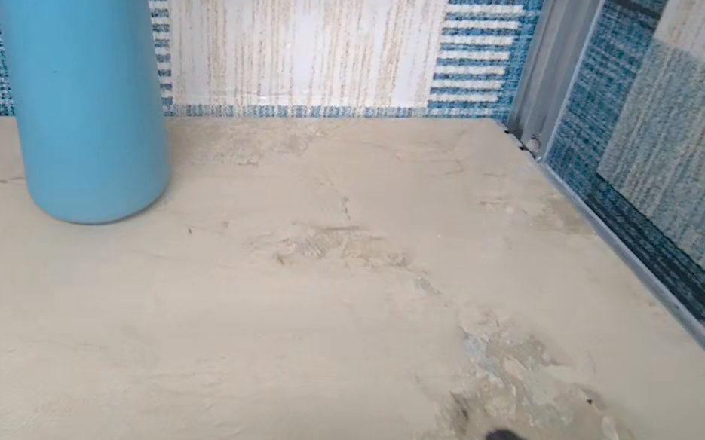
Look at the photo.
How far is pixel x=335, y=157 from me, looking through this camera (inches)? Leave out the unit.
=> 16.8
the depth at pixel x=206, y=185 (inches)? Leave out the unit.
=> 14.5
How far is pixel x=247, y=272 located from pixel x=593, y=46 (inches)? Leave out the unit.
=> 14.4
